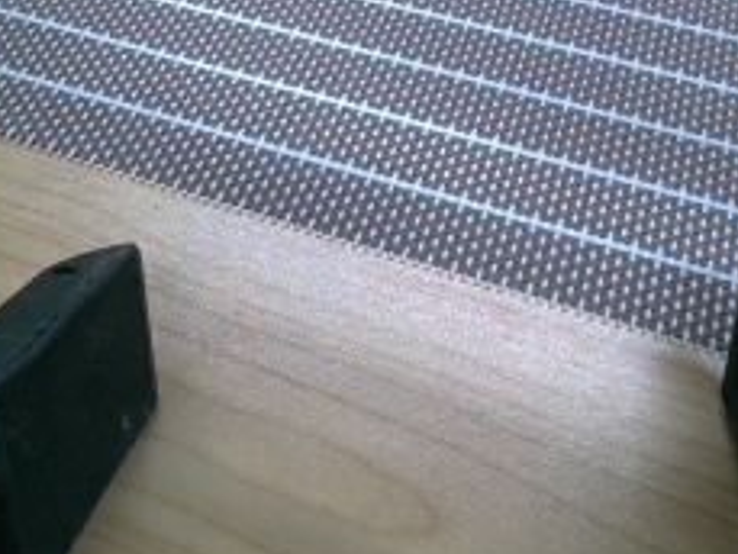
### How far back from the lens is the spot at [555, 536] (inches)? Just the number.
3.6

### How far back from the lens is the spot at [697, 536] (inches)? Just the number.
3.6

### How far back from the lens is the spot at [288, 281] (inches)? Just the number.
4.3

